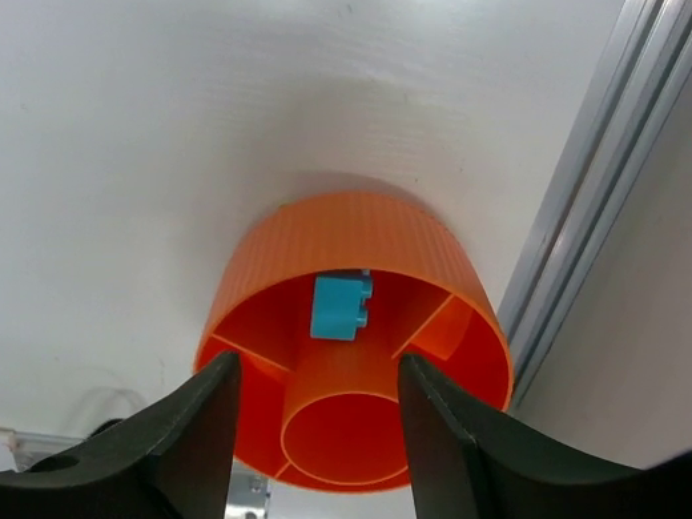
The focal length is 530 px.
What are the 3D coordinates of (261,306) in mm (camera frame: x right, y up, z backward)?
(-41, -23, -251)

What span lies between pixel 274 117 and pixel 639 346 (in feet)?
0.790

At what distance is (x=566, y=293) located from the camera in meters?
0.359

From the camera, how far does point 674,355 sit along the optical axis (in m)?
0.275

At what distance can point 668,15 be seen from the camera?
0.257 metres

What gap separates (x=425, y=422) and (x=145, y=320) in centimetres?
26.7

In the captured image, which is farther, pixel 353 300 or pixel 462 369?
pixel 462 369

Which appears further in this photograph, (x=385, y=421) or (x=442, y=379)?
(x=385, y=421)

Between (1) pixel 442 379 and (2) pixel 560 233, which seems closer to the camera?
(1) pixel 442 379

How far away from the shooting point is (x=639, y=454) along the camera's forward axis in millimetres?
291

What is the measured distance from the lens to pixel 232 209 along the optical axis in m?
0.292

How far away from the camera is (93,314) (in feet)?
1.081

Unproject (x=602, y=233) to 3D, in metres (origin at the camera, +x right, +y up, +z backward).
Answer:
(0.161, 0.016, -0.335)

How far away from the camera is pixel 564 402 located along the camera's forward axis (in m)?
0.370

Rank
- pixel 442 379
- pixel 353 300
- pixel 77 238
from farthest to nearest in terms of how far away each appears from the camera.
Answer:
pixel 77 238 → pixel 353 300 → pixel 442 379

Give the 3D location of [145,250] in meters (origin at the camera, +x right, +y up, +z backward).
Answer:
(-0.118, 0.005, -0.305)

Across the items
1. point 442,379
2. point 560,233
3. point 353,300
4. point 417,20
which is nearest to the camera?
point 442,379

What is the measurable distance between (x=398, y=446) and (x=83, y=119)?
0.741 ft

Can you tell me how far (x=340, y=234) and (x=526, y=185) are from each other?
125mm

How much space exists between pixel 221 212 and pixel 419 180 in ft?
0.363

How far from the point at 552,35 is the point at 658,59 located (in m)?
0.064

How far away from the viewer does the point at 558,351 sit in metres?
0.382

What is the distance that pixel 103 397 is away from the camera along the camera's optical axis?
0.370 metres
